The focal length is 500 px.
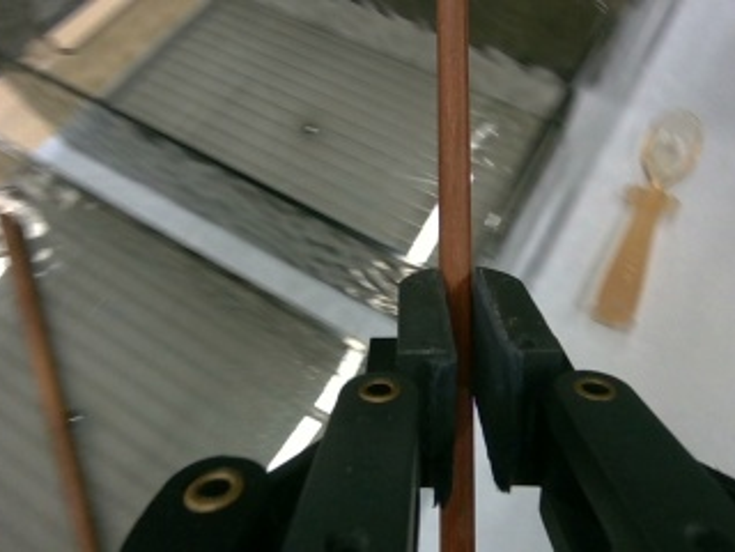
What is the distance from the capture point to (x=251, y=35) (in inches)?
12.97

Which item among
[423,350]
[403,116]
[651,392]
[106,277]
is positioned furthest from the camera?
[403,116]

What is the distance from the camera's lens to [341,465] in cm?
5.6

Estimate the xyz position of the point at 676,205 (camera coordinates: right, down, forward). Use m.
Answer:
(0.164, -0.037, 0.249)

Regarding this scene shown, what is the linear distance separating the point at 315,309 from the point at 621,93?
0.22 metres

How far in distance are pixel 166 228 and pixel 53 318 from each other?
0.07 meters

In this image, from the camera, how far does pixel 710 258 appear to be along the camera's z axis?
23.5 centimetres

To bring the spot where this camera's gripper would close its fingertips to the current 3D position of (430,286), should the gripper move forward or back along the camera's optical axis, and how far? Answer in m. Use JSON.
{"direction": "back", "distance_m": 0.018}

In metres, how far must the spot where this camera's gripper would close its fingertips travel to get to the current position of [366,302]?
0.13

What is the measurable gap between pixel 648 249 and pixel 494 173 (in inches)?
3.49

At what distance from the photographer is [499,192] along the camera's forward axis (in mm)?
263

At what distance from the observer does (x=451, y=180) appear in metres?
0.09

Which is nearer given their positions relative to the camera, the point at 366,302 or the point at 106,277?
the point at 366,302

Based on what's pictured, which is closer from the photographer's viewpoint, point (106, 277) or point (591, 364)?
point (591, 364)

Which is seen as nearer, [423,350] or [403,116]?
[423,350]

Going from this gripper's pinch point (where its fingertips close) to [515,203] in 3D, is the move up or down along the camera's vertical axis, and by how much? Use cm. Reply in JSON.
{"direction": "up", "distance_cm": 4.6}

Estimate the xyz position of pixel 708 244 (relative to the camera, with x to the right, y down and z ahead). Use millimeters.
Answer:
(175, -16, 239)

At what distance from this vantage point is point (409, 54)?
30.9 cm

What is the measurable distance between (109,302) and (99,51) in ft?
0.51

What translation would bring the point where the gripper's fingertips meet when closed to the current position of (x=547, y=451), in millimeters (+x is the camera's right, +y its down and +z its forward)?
(5, 18, -42)

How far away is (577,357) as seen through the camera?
222 mm

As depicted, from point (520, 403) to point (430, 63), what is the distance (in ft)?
0.91

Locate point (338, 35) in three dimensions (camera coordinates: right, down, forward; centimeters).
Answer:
(-1.8, -15.5, 32.3)

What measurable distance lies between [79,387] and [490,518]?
19.1cm

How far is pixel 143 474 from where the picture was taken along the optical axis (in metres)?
0.22

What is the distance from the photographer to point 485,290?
0.09 metres

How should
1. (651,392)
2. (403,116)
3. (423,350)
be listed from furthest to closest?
1. (403,116)
2. (651,392)
3. (423,350)
